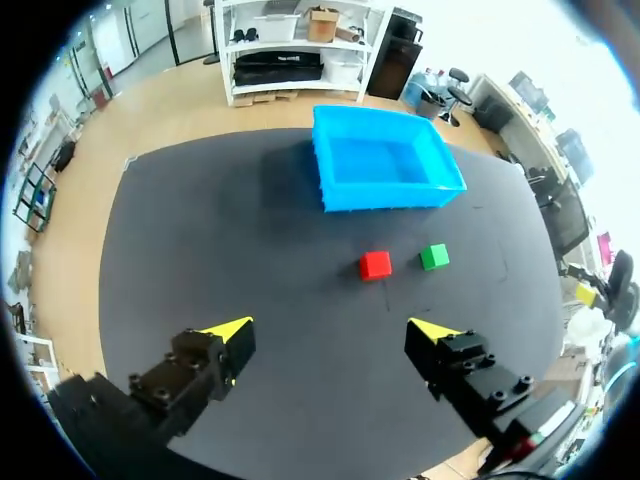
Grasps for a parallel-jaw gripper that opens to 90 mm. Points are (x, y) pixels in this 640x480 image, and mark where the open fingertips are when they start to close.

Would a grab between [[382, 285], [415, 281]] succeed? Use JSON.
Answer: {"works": false, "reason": "finger_hits_object"}

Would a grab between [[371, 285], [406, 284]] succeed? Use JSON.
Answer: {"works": false, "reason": "finger_hits_object"}

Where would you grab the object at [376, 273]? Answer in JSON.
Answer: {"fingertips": [[342, 263], [398, 271]]}

